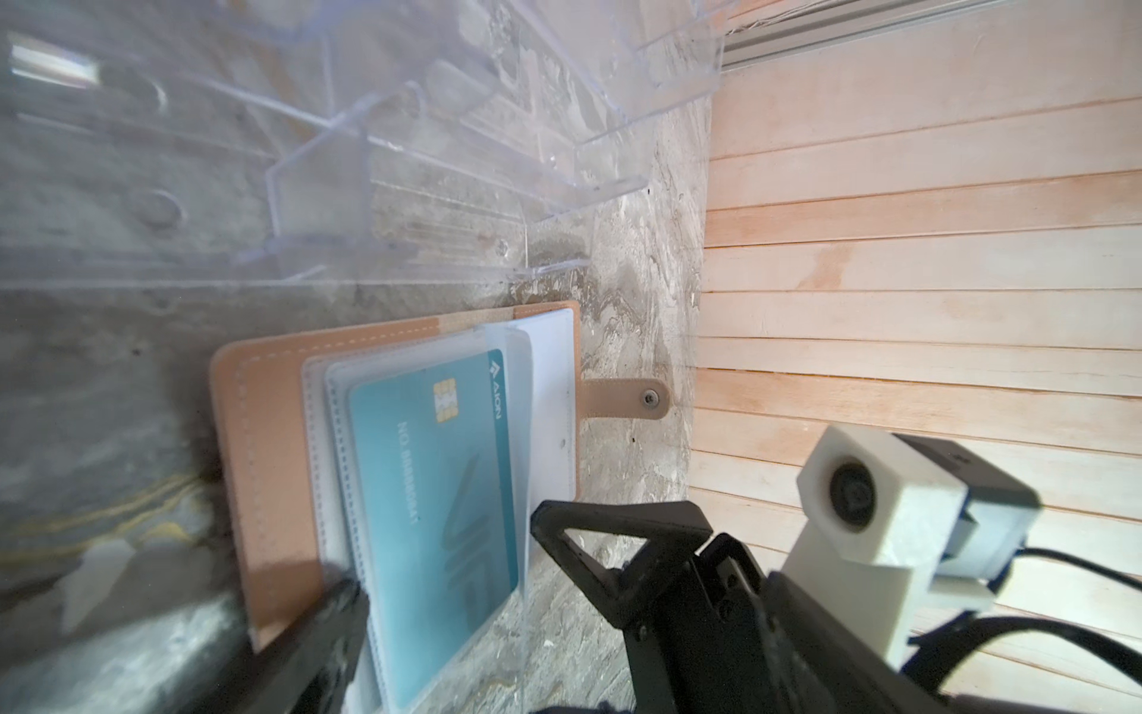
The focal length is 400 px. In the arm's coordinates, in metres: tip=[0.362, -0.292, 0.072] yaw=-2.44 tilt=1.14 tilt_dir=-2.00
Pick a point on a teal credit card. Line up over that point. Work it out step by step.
Teal credit card: at (430, 417)
Going straight down, the gripper lands at: (431, 550)
Offset right in the picture ≈ 0.000 m
Offset up in the picture ≈ 0.035 m
Picture right, in the arm's axes = (cos(yaw), sin(yaw)) = (cos(-2.44), sin(-2.44)) = (-0.764, -0.645)
Picture up, in the arm's axes = (-sin(yaw), cos(yaw)) = (0.645, -0.764)
Move = offset right * picture right + offset up * picture up = 0.000 * (-0.764, -0.645) + 0.035 * (0.645, -0.764) = (0.023, -0.027) m
New position = tip + move = (0.362, -0.292) + (0.023, -0.027) = (0.385, -0.319) m
Distance to move = sqrt(0.023^2 + (-0.027)^2) = 0.035 m
Lined up before the move (within 0.02 m)? 0.035 >= 0.02, so no
